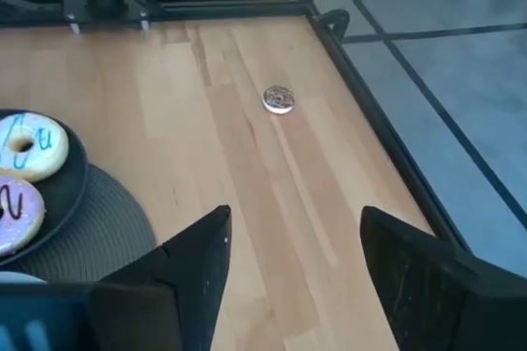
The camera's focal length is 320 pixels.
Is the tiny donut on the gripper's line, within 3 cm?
yep
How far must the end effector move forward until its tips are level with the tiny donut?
40.4 cm
